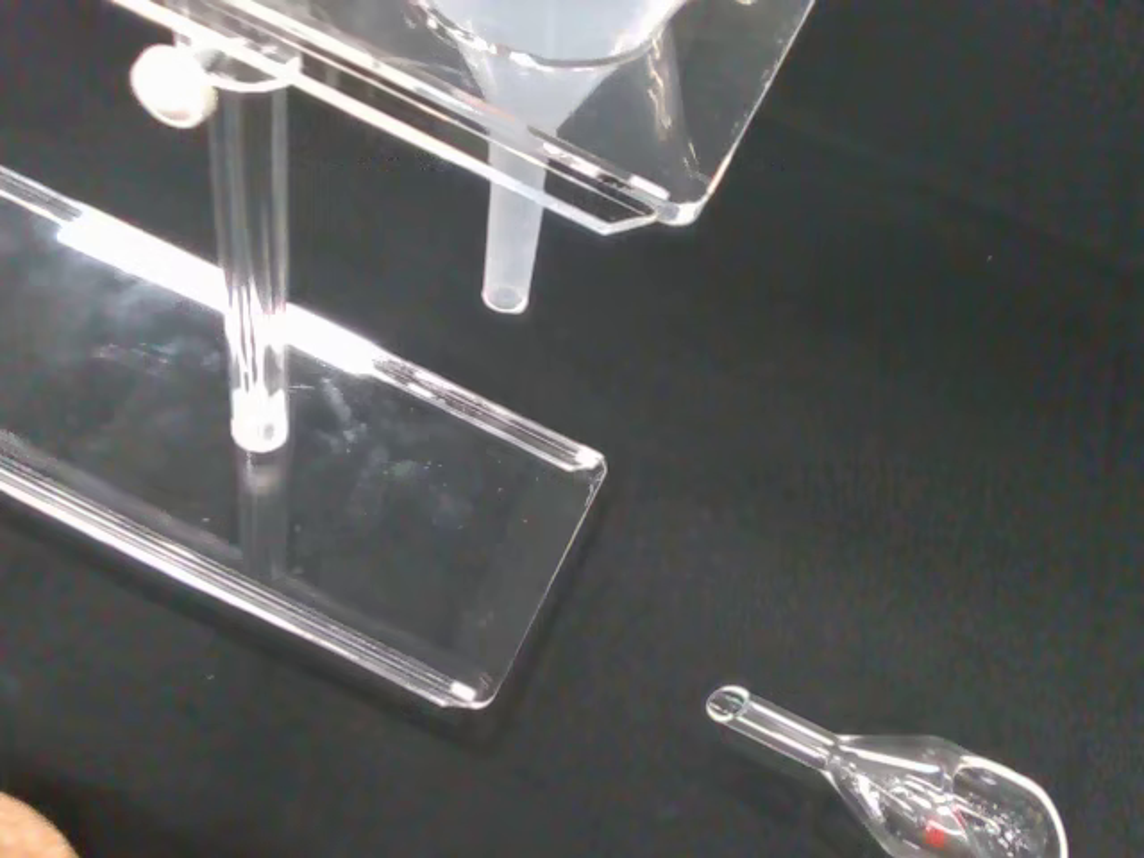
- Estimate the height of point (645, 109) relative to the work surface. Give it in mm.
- 189 millimeters.
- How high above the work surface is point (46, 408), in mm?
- 0 millimeters.
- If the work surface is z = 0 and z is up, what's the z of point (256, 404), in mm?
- 28 millimeters.
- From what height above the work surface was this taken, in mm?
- 301 millimeters.
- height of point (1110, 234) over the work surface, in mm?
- 0 millimeters.
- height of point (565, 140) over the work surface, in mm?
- 188 millimeters.
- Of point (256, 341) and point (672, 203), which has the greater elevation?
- Point (672, 203).
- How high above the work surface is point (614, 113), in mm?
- 188 millimeters.
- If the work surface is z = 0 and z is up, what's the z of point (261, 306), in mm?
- 74 millimeters.
